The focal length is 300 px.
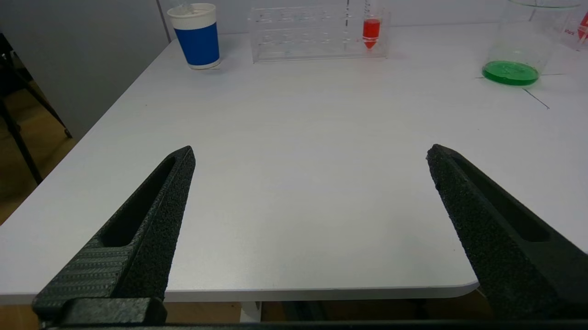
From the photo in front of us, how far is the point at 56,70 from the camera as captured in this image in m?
0.820

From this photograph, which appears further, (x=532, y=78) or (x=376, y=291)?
(x=532, y=78)

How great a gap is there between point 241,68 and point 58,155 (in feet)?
5.374

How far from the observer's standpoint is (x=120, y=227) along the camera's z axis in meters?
0.080

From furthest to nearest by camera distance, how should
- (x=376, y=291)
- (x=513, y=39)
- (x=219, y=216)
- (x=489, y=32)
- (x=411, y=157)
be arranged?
(x=489, y=32), (x=513, y=39), (x=411, y=157), (x=219, y=216), (x=376, y=291)

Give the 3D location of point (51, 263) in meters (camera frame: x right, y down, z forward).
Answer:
(-0.197, 0.083, 0.242)

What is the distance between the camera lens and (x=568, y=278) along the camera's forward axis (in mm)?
63

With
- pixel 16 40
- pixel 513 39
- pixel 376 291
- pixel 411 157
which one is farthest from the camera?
pixel 16 40

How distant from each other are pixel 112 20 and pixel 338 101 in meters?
0.636

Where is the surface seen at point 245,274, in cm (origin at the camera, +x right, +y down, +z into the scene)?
(-3.5, 8.5, 22.5)

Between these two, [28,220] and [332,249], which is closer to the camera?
[332,249]

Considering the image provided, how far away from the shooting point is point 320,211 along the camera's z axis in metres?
0.268

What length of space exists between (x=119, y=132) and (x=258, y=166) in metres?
0.204

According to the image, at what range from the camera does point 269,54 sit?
0.546 m

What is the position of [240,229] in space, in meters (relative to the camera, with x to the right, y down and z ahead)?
(-0.044, 0.058, 0.258)

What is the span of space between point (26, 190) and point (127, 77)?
4.144 ft

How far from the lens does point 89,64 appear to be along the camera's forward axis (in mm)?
802

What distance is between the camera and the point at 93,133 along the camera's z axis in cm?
38.6

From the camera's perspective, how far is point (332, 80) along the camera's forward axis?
0.465 metres

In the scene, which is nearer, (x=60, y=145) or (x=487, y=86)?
(x=487, y=86)

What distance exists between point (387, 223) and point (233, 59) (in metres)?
0.436

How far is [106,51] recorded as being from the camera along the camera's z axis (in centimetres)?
76.9

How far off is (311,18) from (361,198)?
503 millimetres
